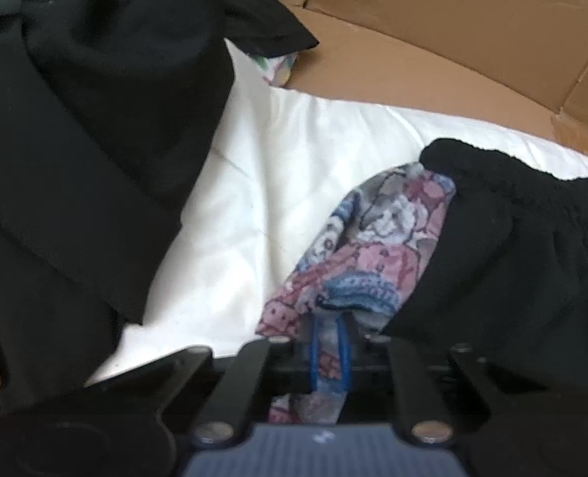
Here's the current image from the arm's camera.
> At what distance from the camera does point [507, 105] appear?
Roughly 30.4 centimetres
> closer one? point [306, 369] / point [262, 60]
Point [306, 369]
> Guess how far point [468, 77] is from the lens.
Roughly 31.6 centimetres
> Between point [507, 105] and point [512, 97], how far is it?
Roughly 2.3 centimetres
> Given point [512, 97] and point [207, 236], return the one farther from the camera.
Point [512, 97]
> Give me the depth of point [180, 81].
Roughly 13.1 centimetres
